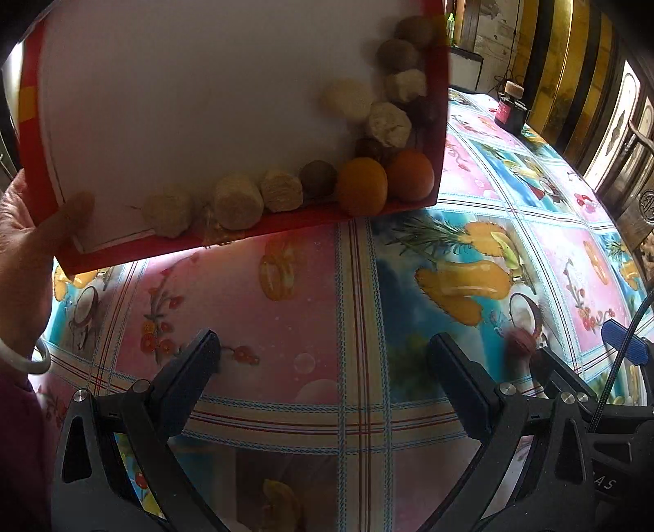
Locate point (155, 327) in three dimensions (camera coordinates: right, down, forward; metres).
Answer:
(-0.096, 0.034, 0.117)

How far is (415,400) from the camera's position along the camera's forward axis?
0.10 m

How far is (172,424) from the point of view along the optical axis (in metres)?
0.06

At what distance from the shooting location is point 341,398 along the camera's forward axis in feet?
0.33

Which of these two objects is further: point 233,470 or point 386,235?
point 386,235

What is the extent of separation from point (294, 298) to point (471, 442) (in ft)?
0.39

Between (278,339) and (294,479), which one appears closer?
(294,479)

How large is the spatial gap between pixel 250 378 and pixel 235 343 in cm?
2.0

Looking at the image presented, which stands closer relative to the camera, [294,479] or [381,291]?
[294,479]

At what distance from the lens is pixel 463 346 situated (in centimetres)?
11.3

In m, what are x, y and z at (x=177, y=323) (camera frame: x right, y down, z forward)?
(-0.081, 0.031, 0.119)

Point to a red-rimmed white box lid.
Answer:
[196, 82]

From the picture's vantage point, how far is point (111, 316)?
0.386ft

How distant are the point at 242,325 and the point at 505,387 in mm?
119

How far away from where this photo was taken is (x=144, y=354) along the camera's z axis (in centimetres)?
10.7

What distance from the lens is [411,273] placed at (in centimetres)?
13.9

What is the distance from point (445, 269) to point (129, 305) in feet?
0.65

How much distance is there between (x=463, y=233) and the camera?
0.518 ft
